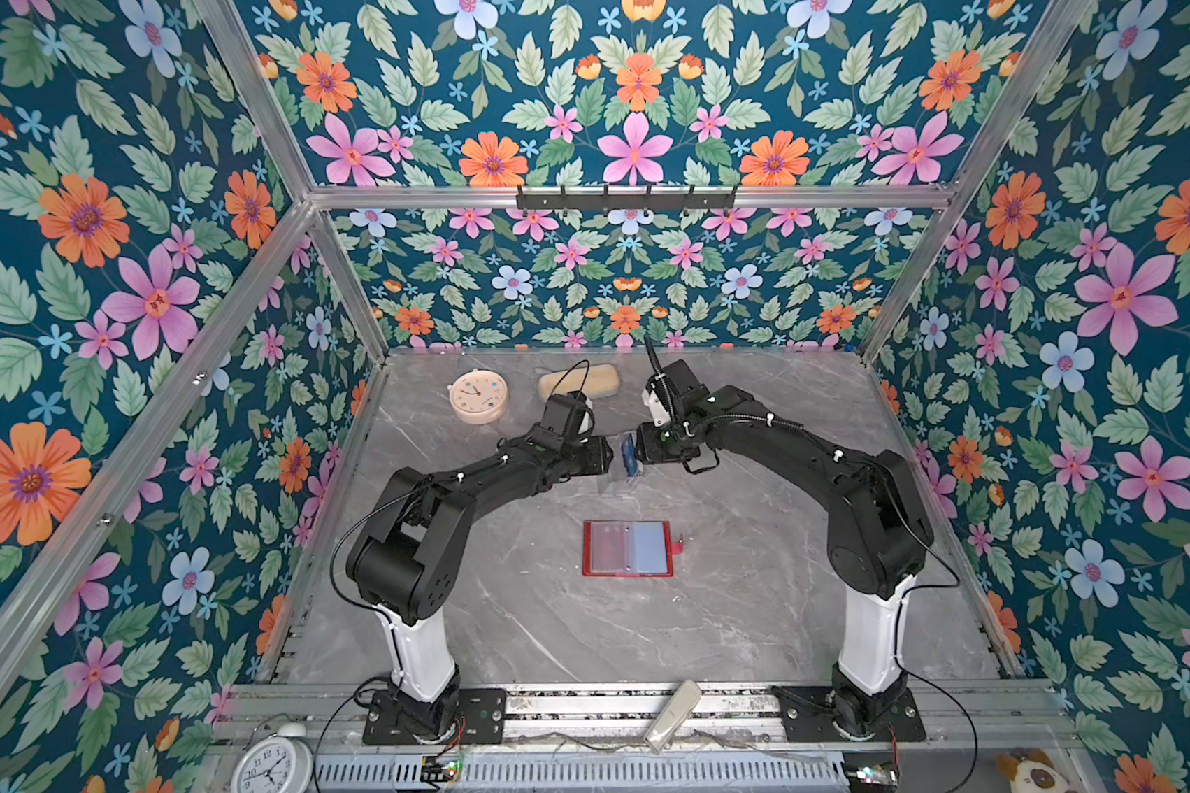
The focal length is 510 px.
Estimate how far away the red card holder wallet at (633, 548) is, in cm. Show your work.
Real size: about 10.1 cm
Opposite edges: (633, 520), (633, 577)
Size in the image = 577 - 520 = 57 px
Distance from the camera = focal length * real size / size in the image = 510 * 10.1 / 57 = 90.4 cm
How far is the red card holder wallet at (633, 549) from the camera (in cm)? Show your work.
Real size: about 18.4 cm
Opposite edges: (582, 549), (684, 549)
Size in the image = 684 - 582 = 102 px
Distance from the camera = focal length * real size / size in the image = 510 * 18.4 / 102 = 92.0 cm
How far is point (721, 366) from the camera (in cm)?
120.9
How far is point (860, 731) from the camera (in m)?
0.675
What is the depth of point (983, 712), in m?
0.769
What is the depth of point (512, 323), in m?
1.215
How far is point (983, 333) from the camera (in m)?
0.910
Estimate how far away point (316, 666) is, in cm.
81.2
